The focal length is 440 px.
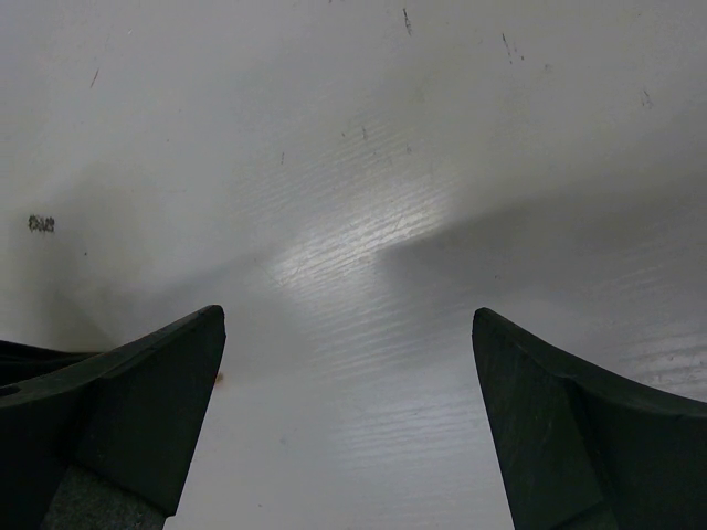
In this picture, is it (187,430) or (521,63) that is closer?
(187,430)

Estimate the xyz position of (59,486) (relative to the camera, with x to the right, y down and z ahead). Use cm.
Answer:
(-5.0, 3.7, 7.1)

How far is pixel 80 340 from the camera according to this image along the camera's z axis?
1.008 ft

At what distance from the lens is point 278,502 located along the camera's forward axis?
26.0cm

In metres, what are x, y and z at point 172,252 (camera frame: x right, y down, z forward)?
(-0.115, -0.006, 0.260)

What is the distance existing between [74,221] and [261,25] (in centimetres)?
18.6

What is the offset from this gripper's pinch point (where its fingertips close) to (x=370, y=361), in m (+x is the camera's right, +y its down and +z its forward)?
(0.010, 0.032, 0.072)

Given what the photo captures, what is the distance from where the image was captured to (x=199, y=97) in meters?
0.23

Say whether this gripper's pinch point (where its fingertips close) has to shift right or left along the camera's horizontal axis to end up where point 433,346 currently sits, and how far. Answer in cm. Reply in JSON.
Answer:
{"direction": "right", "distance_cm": 3.9}

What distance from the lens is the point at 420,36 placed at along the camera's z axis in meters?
0.19

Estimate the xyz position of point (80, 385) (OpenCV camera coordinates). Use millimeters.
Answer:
(-52, 23, 79)

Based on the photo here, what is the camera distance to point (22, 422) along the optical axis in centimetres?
6.3

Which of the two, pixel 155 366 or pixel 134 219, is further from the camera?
pixel 134 219

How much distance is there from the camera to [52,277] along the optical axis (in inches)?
12.12

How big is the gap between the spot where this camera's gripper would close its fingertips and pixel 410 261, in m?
0.07

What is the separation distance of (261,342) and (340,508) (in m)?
0.10

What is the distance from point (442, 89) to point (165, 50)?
15.9 cm

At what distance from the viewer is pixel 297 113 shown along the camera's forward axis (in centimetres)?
21.5

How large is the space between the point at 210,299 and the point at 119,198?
0.295ft

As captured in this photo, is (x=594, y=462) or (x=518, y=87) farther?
(x=518, y=87)

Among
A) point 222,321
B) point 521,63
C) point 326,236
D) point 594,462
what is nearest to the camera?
point 594,462

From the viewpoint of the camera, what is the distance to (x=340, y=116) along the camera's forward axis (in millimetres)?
206

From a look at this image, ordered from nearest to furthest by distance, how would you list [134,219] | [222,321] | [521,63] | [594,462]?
[594,462], [222,321], [521,63], [134,219]

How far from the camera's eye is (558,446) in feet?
0.27

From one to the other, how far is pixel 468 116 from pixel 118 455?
0.557 ft

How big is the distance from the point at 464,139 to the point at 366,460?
0.562 ft

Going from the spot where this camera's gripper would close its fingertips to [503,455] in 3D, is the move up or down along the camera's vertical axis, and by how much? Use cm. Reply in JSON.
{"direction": "down", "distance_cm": 3.3}
